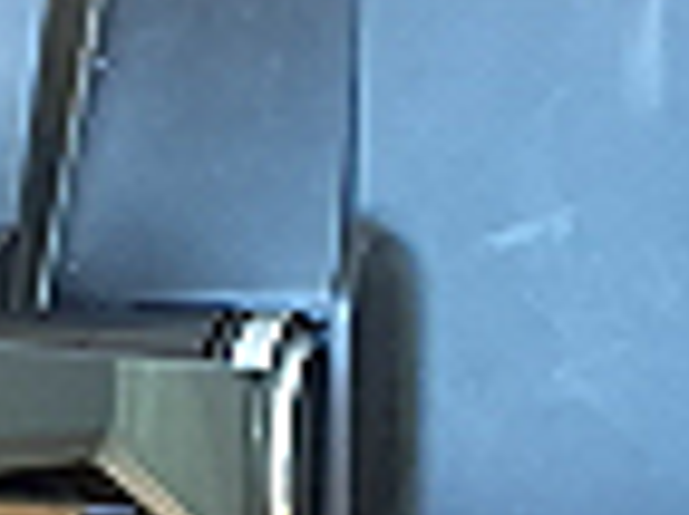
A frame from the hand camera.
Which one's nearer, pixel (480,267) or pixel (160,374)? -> Pixel (160,374).
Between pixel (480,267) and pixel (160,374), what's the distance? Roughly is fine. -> 18 centimeters.
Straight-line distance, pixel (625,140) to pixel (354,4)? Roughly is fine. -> 19 centimeters.
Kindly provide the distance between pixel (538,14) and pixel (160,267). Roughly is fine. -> 24 centimeters.
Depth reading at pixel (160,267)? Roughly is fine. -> 50 centimeters.
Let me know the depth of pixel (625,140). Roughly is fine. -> 42 centimeters.
